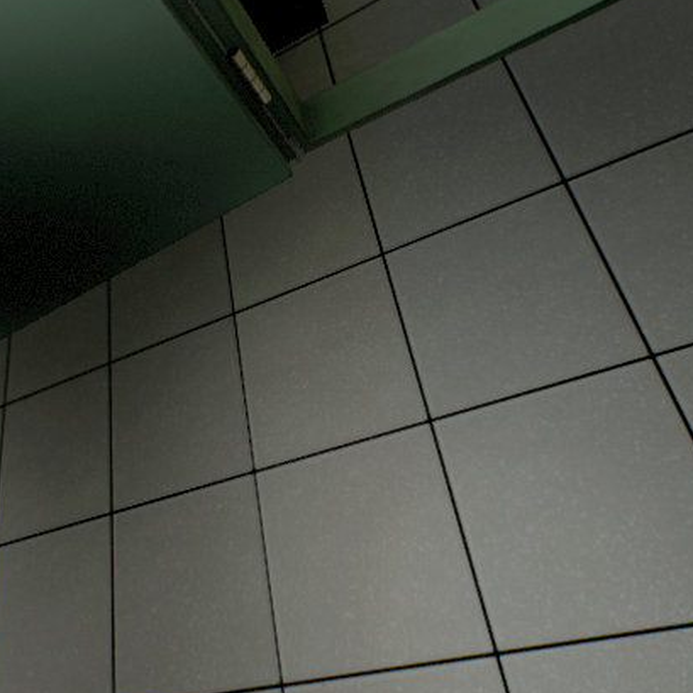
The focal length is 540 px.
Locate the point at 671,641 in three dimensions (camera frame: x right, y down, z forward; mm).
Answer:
(595, 543, 1062)

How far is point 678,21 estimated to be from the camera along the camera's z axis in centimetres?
147

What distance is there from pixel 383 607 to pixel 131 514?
0.80 metres

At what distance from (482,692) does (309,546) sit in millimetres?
473

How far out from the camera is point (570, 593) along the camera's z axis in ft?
3.74

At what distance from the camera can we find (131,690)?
140 centimetres

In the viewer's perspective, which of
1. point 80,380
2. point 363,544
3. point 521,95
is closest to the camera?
point 363,544

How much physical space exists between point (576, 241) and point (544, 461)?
1.79 feet

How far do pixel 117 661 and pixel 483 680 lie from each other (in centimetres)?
96

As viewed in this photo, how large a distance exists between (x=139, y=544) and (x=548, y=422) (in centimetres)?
115

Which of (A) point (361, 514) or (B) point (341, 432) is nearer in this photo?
(A) point (361, 514)

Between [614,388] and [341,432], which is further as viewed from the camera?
[341,432]

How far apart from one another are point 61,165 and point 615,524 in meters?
1.61

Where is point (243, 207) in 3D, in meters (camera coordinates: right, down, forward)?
(-0.36, -0.48, 1.82)

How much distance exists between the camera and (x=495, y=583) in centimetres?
119

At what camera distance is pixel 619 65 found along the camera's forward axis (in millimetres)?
1486

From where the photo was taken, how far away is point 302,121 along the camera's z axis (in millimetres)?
1751

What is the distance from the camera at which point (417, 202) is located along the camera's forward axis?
1573 millimetres

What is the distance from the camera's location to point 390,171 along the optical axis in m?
1.64

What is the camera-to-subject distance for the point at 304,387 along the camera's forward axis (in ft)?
4.95

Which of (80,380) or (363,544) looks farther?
(80,380)

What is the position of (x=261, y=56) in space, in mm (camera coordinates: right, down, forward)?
(-246, -827, 1513)

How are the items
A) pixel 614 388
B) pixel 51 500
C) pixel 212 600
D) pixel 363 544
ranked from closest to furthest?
pixel 614 388, pixel 363 544, pixel 212 600, pixel 51 500
